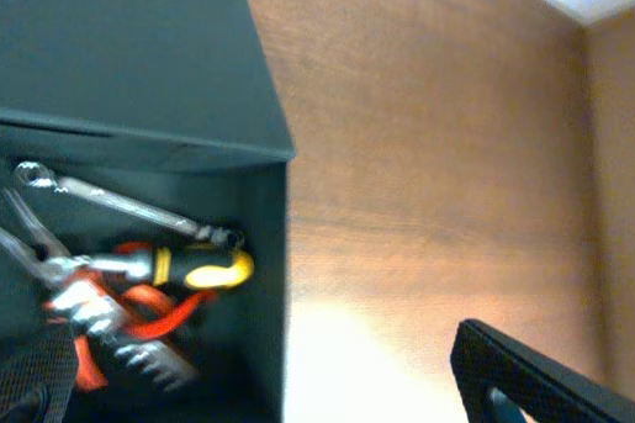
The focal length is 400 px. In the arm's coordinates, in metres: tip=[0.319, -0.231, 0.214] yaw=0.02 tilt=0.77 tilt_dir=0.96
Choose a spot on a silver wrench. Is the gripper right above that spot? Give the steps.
Silver wrench: at (35, 174)
Where the gripper would land: (115, 286)
Offset right in the picture ≈ -0.054 m
Offset up in the picture ≈ 0.074 m
Picture right, in the arm's axes = (cos(yaw), sin(yaw)) = (cos(0.02), sin(0.02)) = (1.000, 0.020)
Picture up, in the arm's axes = (-sin(yaw), cos(yaw)) = (-0.020, 1.000)
Move = offset right × picture right + offset up × picture up = -0.054 × (1.000, 0.020) + 0.074 × (-0.020, 1.000) = (-0.055, 0.073) m
New position = tip + move = (0.319, -0.231) + (-0.055, 0.073) = (0.264, -0.158) m
Length of the move = √((-0.055)² + 0.073²) = 0.091 m
Lined up (within 0.02 m)? 0.091 ≥ 0.02, so no
